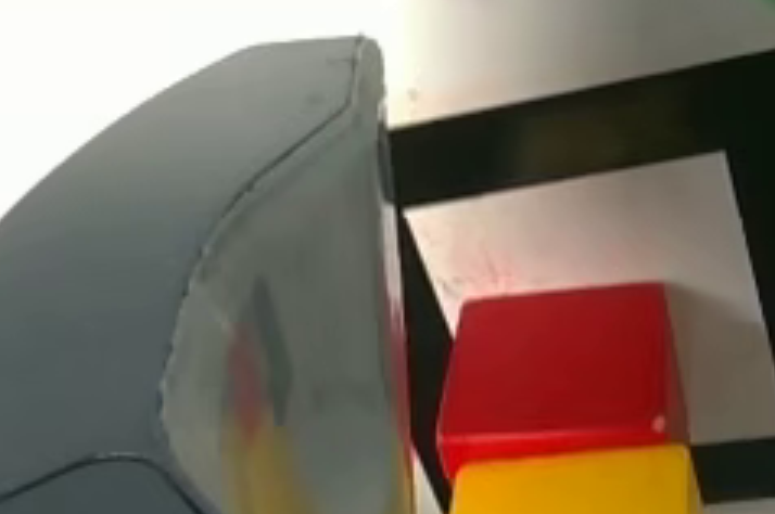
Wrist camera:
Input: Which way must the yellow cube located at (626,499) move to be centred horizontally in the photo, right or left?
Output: Left
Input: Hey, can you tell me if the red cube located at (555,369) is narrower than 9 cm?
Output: Yes
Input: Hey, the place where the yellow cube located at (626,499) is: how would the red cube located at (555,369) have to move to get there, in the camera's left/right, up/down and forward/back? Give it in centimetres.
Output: Right by 0.9 cm; down by 1.8 cm; back by 2.2 cm
